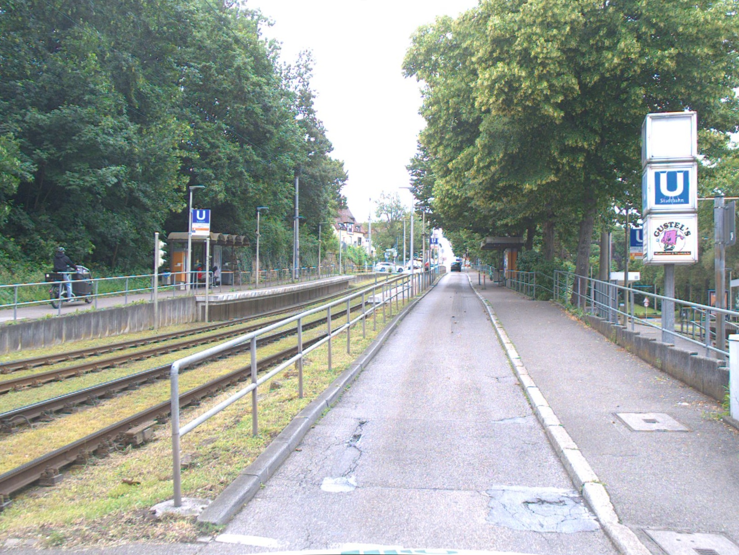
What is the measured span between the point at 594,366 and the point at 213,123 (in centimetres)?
3814

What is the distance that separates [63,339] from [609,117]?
15209mm

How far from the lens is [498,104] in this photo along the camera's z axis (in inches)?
693

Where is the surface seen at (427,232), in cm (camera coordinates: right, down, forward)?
(370, -271, 4718)

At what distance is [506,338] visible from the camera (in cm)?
1493

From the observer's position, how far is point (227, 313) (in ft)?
108

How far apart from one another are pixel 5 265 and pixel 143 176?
308 inches

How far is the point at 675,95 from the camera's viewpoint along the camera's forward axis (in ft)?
59.4

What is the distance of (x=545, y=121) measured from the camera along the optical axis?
19467 mm

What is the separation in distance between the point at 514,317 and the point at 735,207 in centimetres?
1068

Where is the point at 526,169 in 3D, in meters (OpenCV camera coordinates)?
(4.22, -2.78, 20.11)

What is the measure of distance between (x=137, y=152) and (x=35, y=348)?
48.1 ft

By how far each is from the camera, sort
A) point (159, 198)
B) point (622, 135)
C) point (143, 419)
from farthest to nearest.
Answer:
point (159, 198) → point (622, 135) → point (143, 419)

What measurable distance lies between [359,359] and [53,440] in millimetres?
5109

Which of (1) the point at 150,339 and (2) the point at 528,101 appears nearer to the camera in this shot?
(2) the point at 528,101

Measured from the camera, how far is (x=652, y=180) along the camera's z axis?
12494 millimetres

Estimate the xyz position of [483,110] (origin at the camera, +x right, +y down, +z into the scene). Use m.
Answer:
(2.67, -3.73, 17.51)

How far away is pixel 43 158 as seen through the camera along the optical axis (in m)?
27.4

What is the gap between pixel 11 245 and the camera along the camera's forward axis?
26.2 m

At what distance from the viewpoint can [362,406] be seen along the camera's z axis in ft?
28.4

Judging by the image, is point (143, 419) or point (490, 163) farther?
point (490, 163)

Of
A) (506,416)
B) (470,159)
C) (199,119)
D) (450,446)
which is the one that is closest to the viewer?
(450,446)

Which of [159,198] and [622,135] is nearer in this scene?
[622,135]
